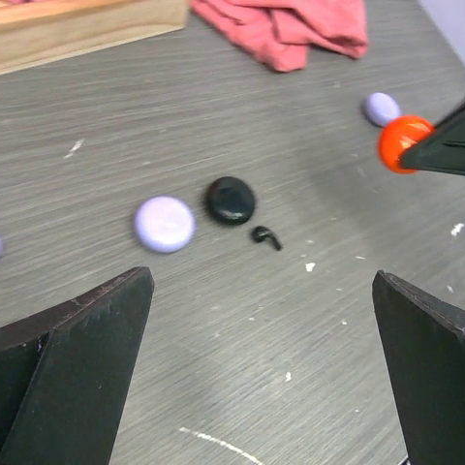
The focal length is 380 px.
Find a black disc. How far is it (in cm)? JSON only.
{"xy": [231, 199], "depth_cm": 34.7}
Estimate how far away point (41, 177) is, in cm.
30.8
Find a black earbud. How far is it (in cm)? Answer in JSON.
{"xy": [261, 232], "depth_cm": 35.7}
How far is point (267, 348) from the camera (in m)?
0.325
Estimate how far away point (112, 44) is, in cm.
38.5
